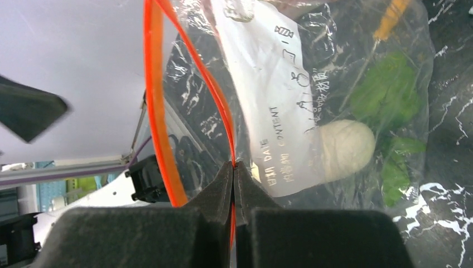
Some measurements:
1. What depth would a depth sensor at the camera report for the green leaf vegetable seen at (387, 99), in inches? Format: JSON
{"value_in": 11.9}
